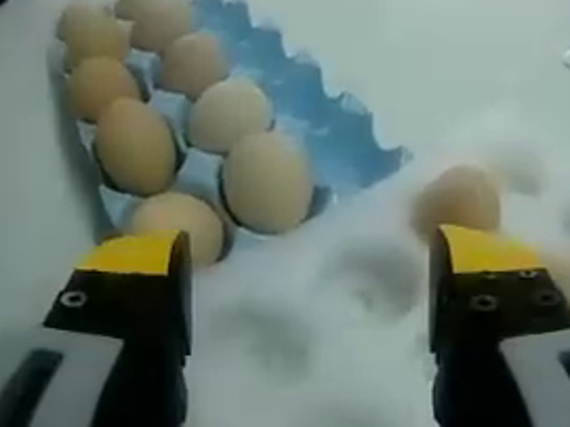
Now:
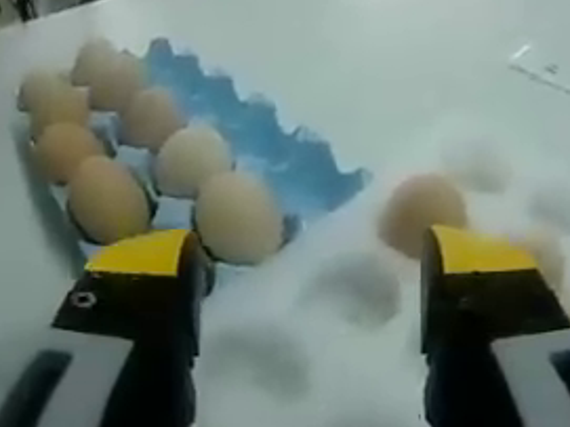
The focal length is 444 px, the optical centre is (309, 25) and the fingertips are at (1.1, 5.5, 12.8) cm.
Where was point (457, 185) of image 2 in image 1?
[495, 182]
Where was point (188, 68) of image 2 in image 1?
[237, 16]
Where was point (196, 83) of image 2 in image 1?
[244, 32]
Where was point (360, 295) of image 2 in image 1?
[380, 282]
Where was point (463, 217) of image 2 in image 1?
[496, 218]
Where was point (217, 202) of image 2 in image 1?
[248, 163]
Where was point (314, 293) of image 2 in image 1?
[333, 274]
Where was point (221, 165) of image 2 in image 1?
[258, 124]
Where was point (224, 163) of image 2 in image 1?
[261, 121]
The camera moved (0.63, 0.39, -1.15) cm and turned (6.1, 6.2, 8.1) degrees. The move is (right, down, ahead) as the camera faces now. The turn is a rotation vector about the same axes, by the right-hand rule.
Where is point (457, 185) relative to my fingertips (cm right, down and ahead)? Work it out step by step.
Same point in image 1: (495, 182)
Lens distortion: too large to triangulate
Depth by eye ~ 21.1 cm
Right of the camera ~ 7.7 cm
Down from the camera ~ 8.4 cm
Offset = (right, down, depth) - fingertips = (7.7, 8.4, 21.1) - (1.1, 5.5, 12.8) = (6.6, 2.9, 8.3) cm
Is that point where the fingertips would close? no
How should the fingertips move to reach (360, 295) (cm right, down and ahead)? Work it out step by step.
Same point in image 1: (380, 282)
Lens distortion: too large to triangulate
Depth by eye ~ 15.6 cm
Right of the camera ~ 2.1 cm
Down from the camera ~ 11.0 cm
Offset = (right, down, depth) - fingertips = (2.1, 11.0, 15.6) - (1.1, 5.5, 12.8) = (1.0, 5.5, 2.8) cm
Is that point where the fingertips would close? no
